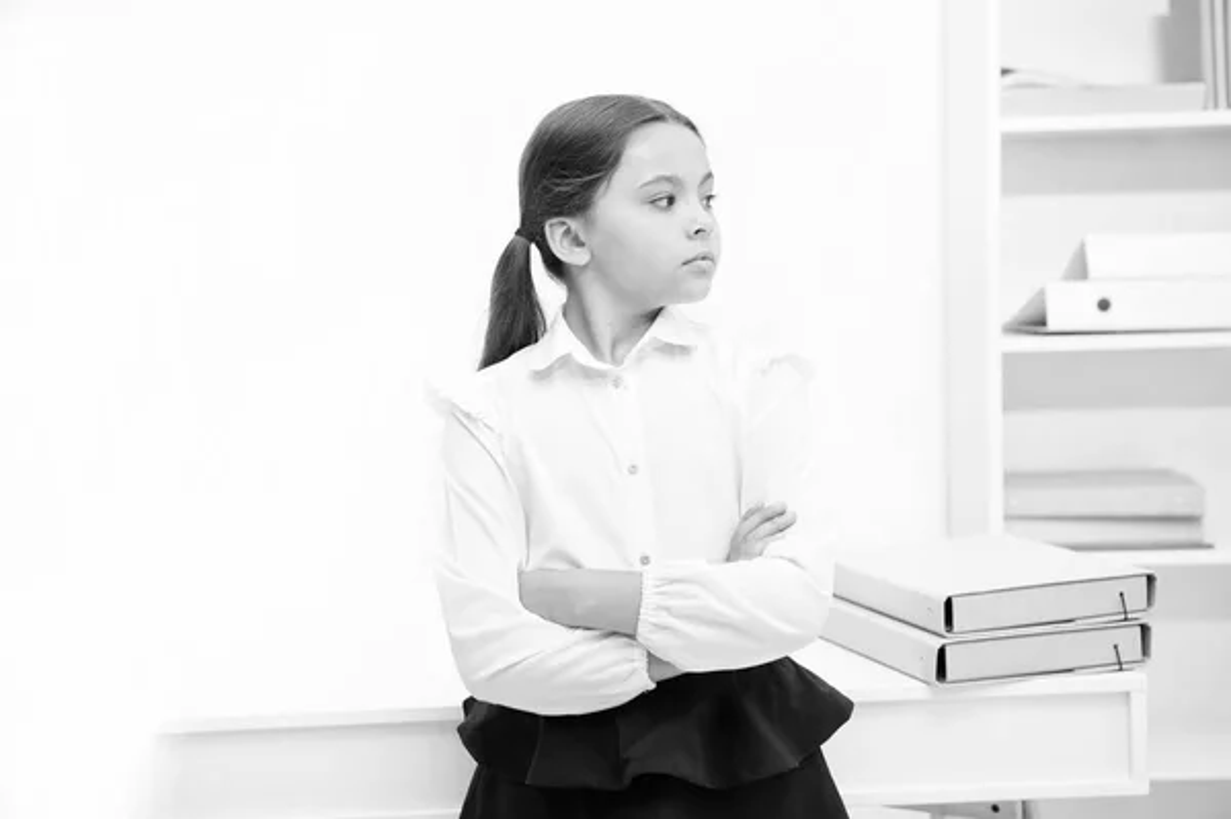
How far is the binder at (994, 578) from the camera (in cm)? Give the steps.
Endpoints: (840, 598), (1148, 570)
Real size ≈ 35.3 cm
Apparent size = sqrt((1148 - 840)^2 + (598 - 570)^2) = 309 px
Focal length ≈ 1410 px
Depth = focal length * real size / apparent size = 1410 * 35.3 / 309 = 161.1 cm
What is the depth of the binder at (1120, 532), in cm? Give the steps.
Endpoints: (1011, 533), (1204, 533)
Real size ≈ 29.5 cm
Apparent size = 1204 - 1011 = 193 px
Depth = focal length * real size / apparent size = 1410 * 29.5 / 193 = 215.5 cm
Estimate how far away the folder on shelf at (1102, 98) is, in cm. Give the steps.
Endpoints: (1001, 103), (1204, 98)
Real size ≈ 30.9 cm
Apparent size = sqrt((1204 - 1001)^2 + (103 - 98)^2) = 203 px
Depth = focal length * real size / apparent size = 1410 * 30.9 / 203 = 214.6 cm
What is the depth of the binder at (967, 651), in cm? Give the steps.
Endpoints: (824, 637), (1148, 659)
Real size ≈ 36.4 cm
Apparent size = sqrt((1148 - 824)^2 + (659 - 637)^2) = 325 px
Depth = focal length * real size / apparent size = 1410 * 36.4 / 325 = 157.9 cm
